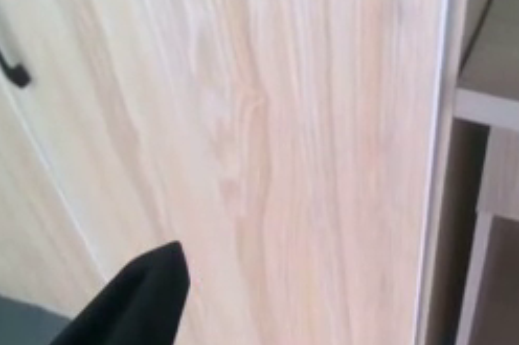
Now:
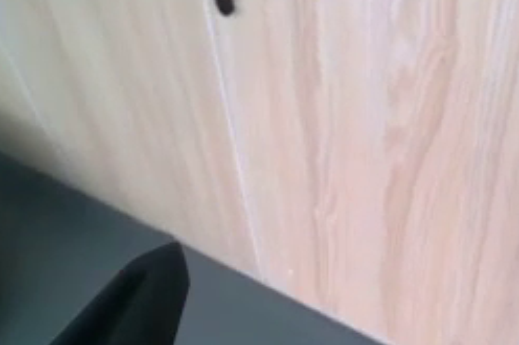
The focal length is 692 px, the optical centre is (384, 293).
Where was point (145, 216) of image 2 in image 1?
[3, 290]
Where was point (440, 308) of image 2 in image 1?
out of view
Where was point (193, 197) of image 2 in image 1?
[47, 270]
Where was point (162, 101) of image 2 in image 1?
out of view
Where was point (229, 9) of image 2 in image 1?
[24, 80]
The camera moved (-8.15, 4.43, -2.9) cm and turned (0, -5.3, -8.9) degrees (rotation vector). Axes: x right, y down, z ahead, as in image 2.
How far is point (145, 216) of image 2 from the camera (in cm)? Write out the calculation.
Match in image 1: (3, 290)
Lens distortion: small
Corrected for the turn = (3, 290) rotated by (0, 5.3, 8.9) degrees = (87, 239)
Shift in x = 87 - 145 = -58 px
Pixels from centre = 87 - 384 = -297 px
Depth = (focal length · move right - pixels from centre · move ahead) / shift = (692 · (-8.15) - (-297) · (-2.9)) / (-58) = (-5639.8 - 861.3) / (-58) = -6501.1 / (-58) = 112.1 cm
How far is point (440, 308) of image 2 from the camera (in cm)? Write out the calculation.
Match in image 1: out of view, so can't triangulate
Estimated depth ≈ 89.8 cm
